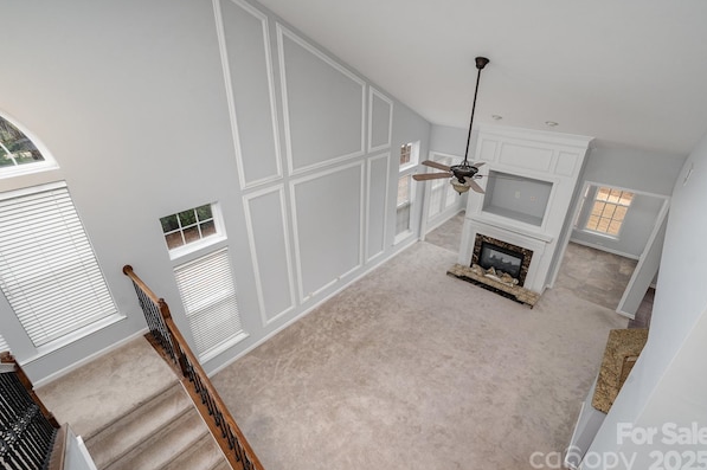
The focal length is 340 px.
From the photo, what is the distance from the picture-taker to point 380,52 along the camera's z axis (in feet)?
14.5

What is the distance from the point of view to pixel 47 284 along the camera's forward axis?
132 inches

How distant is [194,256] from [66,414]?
192cm

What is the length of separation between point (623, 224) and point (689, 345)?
7.97 m

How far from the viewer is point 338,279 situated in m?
6.77

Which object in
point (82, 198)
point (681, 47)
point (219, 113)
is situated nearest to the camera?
point (681, 47)

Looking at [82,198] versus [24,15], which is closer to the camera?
[24,15]

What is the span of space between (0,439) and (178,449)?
1.64m

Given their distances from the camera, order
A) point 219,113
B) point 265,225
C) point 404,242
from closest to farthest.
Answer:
1. point 219,113
2. point 265,225
3. point 404,242

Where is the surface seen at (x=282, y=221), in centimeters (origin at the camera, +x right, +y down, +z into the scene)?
(-107, -19, 519)

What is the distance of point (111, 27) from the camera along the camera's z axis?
10.2 feet

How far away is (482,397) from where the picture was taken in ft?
15.9

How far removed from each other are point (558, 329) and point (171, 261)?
6.32 meters

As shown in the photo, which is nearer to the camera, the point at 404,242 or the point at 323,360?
the point at 323,360

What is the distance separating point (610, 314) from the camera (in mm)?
6406

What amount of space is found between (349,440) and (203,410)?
1.96m

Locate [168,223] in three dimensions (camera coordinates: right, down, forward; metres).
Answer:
(-2.19, -0.14, 4.11)

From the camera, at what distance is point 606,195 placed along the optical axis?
838cm

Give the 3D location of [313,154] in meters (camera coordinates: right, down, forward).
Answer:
(-0.61, -1.22, 5.23)

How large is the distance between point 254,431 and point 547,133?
250 inches

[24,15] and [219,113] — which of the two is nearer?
[24,15]

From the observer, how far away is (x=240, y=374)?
204 inches

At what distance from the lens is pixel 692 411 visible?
1.99 m
